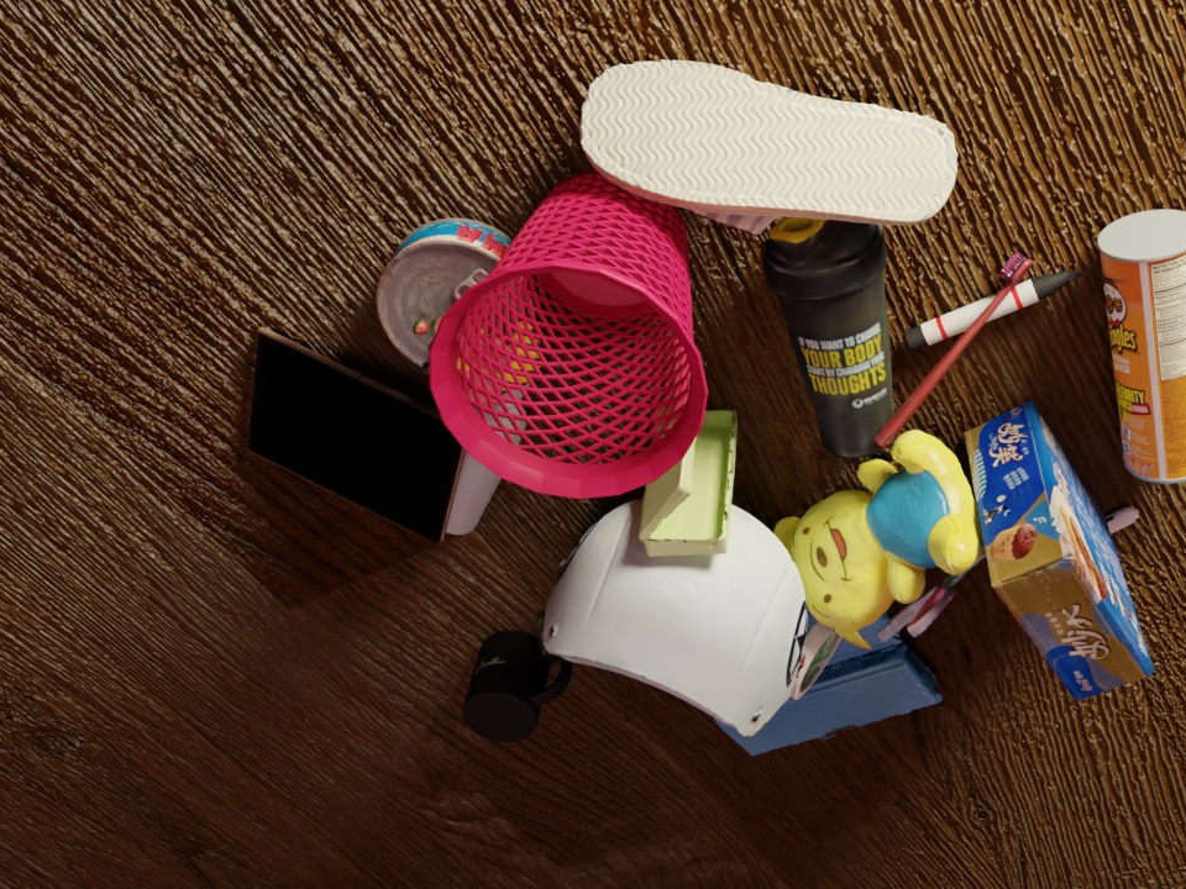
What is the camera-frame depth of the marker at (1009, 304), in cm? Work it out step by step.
Edges: (906, 343), (1079, 272)
Real size across the line of sight: about 15.3 cm
Size in pixels = sqrt((1079 - 906)^2 + (343 - 272)^2) = 187 px
Focal length: about 1130 px
Depth = focal length * real size / size in pixels = 1130 * 15.3 / 187 = 92.5 cm
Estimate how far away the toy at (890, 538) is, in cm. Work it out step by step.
Edges: (806, 603), (971, 485)
Real size across the line of sight: about 17.9 cm
Size in pixels = sqrt((971 - 806)^2 + (603 - 485)^2) = 203 px
Depth = focal length * real size / size in pixels = 1130 * 17.9 / 203 = 99.6 cm
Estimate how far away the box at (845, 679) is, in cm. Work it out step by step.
Edges: (750, 754), (916, 653)
Real size across the line of sight: about 20.3 cm
Size in pixels = sqrt((916 - 750)^2 + (754 - 653)^2) = 194 px
Depth = focal length * real size / size in pixels = 1130 * 20.3 / 194 = 118.2 cm
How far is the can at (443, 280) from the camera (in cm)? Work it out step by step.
Edges: (482, 222), (394, 347)
Real size across the line of sight: about 12.8 cm
Size in pixels = sqrt((482 - 394)^2 + (347 - 222)^2) = 153 px
Depth = focal length * real size / size in pixels = 1130 * 12.8 / 153 = 94.5 cm
